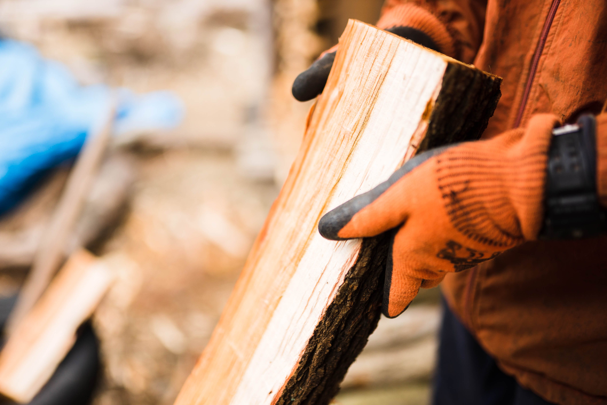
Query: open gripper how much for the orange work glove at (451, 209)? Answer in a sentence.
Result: To grasp the orange work glove at (451, 209), the gripper must open about 9.6cm.
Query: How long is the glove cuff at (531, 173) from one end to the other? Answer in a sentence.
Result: In the real world, the longest dimension of the glove cuff at (531, 173) is about 9.3cm.
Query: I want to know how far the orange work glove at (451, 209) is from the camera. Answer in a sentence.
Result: In this image, the depth of the orange work glove at (451, 209) is roughly 30.5cm.
